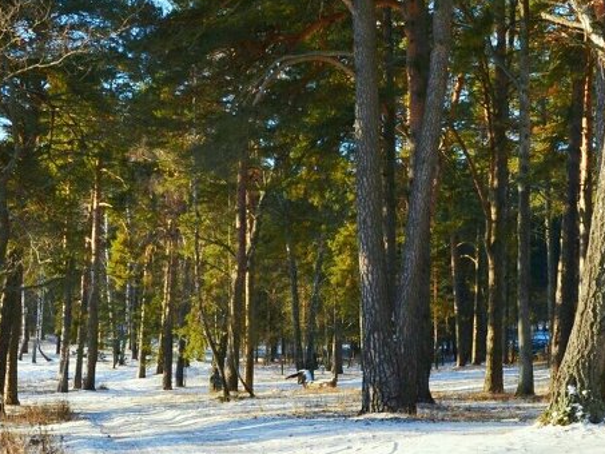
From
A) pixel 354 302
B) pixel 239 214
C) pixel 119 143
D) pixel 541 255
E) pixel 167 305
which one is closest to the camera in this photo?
pixel 119 143

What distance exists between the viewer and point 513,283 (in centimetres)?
4801

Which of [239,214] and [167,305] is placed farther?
[167,305]

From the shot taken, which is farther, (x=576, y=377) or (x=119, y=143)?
(x=119, y=143)

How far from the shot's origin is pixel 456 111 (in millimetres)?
25244

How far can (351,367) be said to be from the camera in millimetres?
60354

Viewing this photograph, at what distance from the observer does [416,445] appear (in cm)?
1203

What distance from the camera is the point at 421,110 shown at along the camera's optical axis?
18423mm

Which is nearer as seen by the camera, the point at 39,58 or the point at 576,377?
the point at 576,377

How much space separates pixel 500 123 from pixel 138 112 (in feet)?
27.7

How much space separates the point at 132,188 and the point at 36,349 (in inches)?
2187

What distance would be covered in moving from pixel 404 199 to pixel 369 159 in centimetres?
1396

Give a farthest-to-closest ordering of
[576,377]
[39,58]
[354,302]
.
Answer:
[354,302] → [39,58] → [576,377]

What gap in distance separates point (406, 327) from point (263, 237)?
20.8 metres

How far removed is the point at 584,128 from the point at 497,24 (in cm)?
311

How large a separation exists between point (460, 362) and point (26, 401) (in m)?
16.1

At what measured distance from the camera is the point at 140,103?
62.2 ft

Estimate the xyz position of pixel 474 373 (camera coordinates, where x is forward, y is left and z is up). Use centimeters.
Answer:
(3344, -564, -476)

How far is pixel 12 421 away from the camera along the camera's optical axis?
72.5 feet

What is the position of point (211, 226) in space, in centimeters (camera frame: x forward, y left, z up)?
(4006, 339, 6)

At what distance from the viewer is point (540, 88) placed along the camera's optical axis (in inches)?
1026

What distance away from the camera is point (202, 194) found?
34209 millimetres

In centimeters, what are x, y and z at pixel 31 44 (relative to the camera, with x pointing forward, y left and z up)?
(1717, 436, 298)
